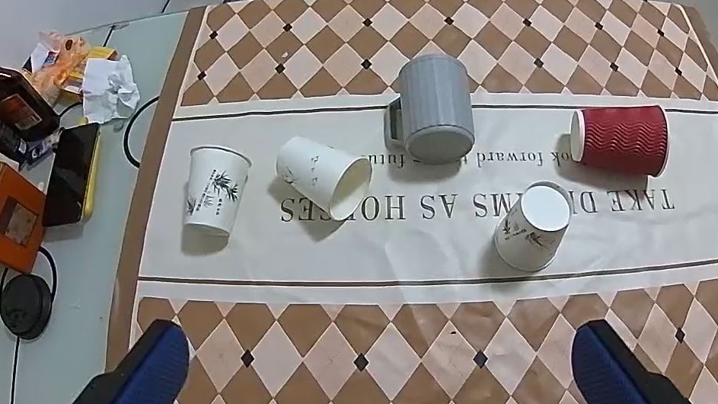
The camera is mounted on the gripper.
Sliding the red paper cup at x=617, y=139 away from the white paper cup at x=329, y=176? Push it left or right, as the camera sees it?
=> right
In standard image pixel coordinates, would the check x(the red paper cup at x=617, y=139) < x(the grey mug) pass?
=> no
